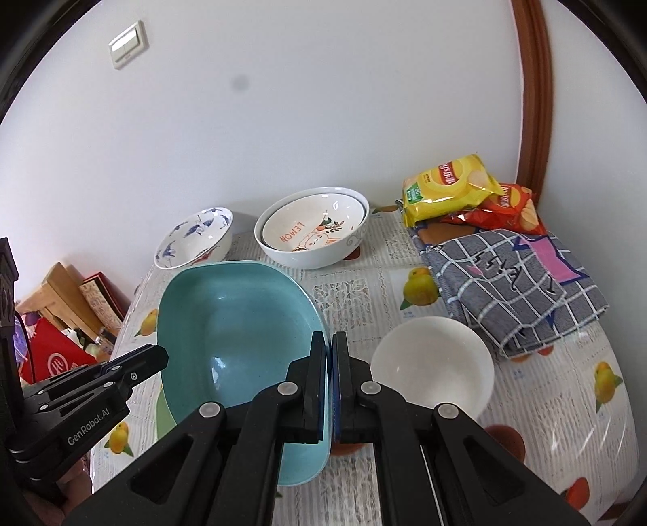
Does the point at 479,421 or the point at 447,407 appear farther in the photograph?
the point at 479,421

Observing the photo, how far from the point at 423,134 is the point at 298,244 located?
32.9 centimetres

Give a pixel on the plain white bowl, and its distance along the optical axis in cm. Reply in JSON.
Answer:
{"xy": [432, 363], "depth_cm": 25.1}

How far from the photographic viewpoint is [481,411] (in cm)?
16.4

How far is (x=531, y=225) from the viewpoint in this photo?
31.0cm

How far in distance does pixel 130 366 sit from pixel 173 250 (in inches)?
16.02

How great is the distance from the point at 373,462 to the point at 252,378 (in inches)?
6.32

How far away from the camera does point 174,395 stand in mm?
139

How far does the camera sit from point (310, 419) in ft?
0.215

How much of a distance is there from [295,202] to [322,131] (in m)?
0.148

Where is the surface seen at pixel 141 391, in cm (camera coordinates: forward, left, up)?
(29.0, 30.7, -18.8)

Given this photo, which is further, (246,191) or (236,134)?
(246,191)

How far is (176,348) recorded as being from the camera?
158mm

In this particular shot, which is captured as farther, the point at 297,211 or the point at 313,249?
the point at 297,211

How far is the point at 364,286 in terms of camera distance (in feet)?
1.168

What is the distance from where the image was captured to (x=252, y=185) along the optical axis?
0.470 metres

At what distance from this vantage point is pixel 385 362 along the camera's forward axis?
228mm

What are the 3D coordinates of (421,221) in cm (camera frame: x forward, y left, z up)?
(42.6, -17.0, 9.9)
